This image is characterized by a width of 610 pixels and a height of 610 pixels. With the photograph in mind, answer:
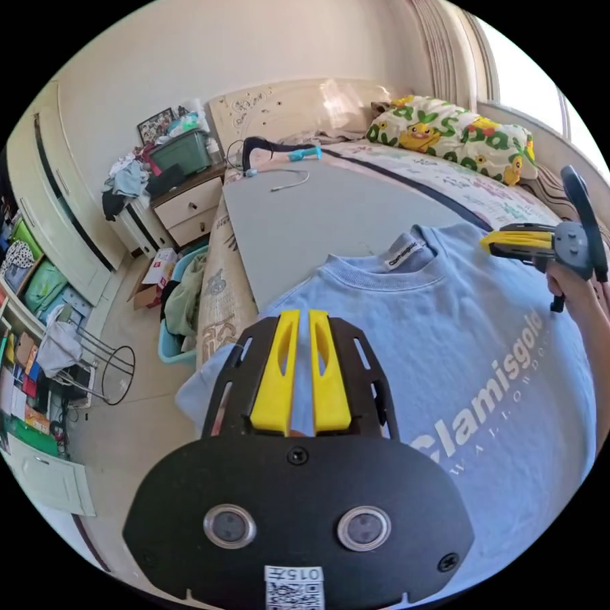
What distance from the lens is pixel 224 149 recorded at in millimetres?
1333

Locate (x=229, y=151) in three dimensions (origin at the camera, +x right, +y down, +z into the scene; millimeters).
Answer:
(-707, -1456, 1362)

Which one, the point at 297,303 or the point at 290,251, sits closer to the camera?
the point at 297,303

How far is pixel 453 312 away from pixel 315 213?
37.6cm

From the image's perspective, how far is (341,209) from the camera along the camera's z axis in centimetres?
44.0

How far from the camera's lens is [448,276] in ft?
0.803

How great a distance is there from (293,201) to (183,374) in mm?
976

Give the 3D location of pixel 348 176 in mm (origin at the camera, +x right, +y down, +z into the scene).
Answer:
(166, -484, 615)

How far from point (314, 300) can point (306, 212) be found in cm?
30.0

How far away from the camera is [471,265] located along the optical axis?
257 mm

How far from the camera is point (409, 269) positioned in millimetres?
267

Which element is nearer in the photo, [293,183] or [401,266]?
[401,266]

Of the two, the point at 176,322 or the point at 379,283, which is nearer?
the point at 379,283

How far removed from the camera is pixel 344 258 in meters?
0.290

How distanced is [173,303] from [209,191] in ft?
3.413

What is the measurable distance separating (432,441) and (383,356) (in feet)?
0.355

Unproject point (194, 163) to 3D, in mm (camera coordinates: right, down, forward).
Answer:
(-924, -1188, 1170)

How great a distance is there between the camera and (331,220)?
0.412 meters

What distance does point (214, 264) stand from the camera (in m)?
0.437

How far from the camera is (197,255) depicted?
32.61 inches

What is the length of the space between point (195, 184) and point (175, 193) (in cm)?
17.7

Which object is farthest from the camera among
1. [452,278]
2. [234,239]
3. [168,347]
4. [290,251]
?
[168,347]

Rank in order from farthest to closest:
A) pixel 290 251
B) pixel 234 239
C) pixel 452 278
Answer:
pixel 234 239 > pixel 290 251 > pixel 452 278
